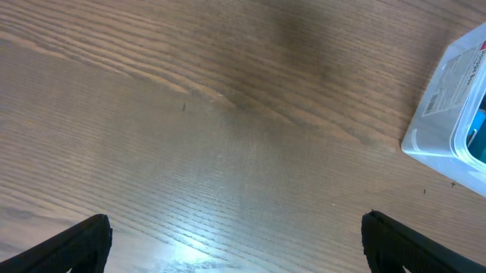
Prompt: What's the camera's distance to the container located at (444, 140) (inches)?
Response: Estimated at 9.3 in.

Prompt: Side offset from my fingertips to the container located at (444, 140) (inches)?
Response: About 7.6 in to the right, I think.

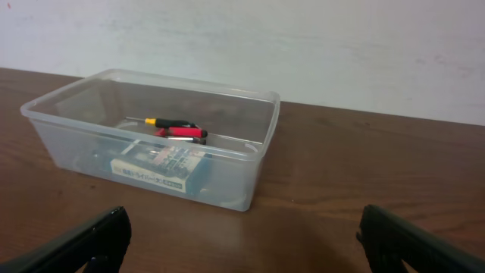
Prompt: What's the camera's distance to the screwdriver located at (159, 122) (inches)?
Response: Estimated at 17.5 in.

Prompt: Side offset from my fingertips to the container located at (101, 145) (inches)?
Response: About 6.8 in to the left, I think.

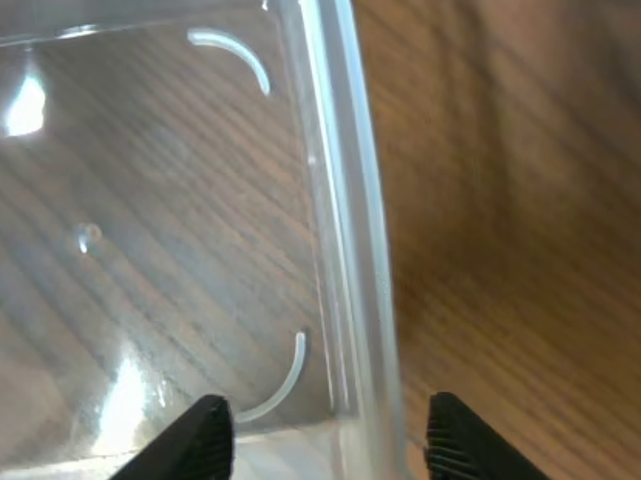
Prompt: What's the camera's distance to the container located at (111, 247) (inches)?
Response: Estimated at 7.3 in.

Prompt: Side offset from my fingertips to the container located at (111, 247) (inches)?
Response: About 3.1 in to the left, I think.

